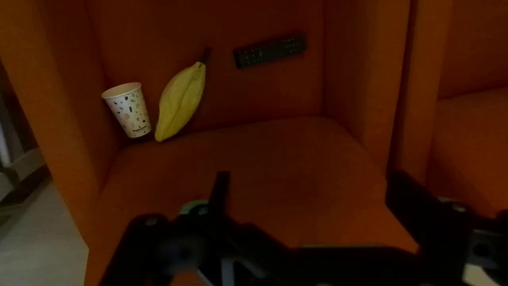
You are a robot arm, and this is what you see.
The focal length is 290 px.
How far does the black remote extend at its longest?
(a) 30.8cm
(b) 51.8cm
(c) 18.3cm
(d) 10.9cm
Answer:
(c)
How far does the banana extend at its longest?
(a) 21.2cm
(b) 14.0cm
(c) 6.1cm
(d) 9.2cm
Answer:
(a)
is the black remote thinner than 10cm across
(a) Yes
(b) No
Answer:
(a)
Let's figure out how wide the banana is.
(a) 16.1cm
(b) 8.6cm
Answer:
(b)
